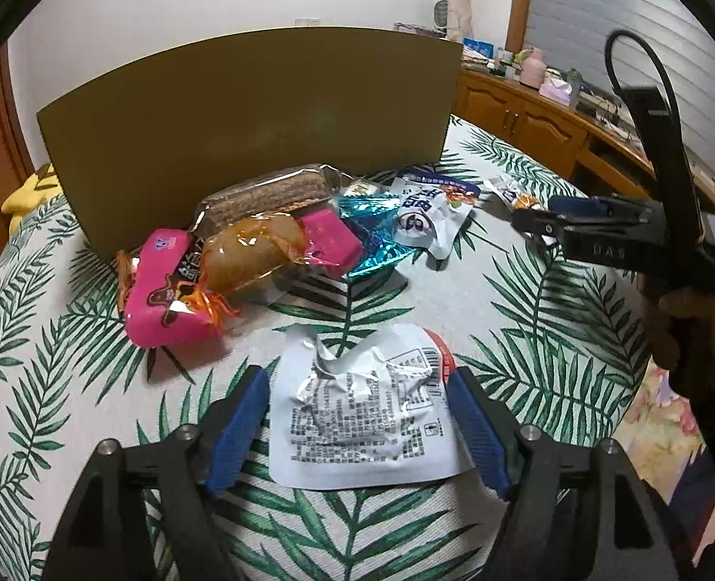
The surface at (x=265, y=322) has a depth from the camera of 0.142m.
In this photo, of the surface at (x=190, y=339) and the surface at (x=540, y=326), the one closer to the camera is the surface at (x=190, y=339).
Seen from the camera, the surface at (x=444, y=112) lies at a depth of 0.223m.
